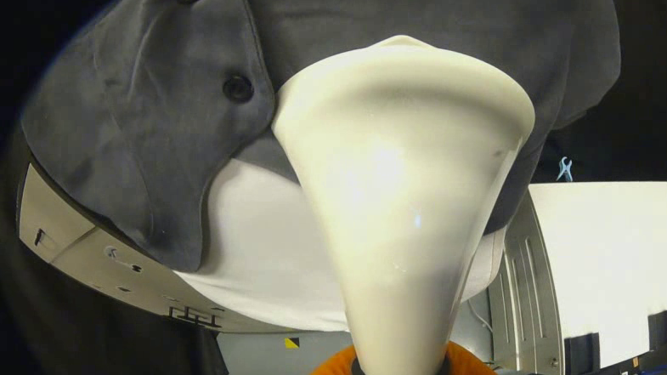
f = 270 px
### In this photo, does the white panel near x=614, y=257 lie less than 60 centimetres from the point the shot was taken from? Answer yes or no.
Yes

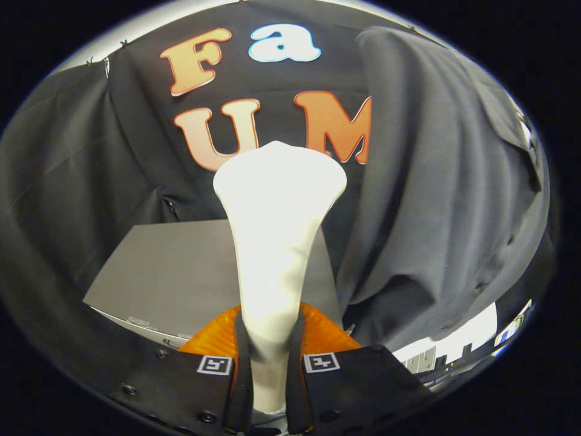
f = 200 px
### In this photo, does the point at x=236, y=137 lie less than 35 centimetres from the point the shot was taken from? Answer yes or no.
No

